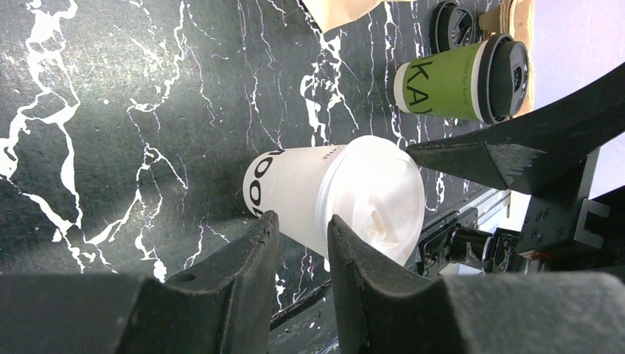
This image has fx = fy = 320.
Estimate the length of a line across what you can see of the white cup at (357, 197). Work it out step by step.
Actual size ≈ 13.8 cm
Edge pixels: (242, 187), (424, 203)
Size in pixels = sqrt((424 - 242)^2 + (203 - 187)^2) = 183 px
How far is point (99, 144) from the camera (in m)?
0.190
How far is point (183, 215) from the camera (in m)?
0.231
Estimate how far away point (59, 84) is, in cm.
17.4
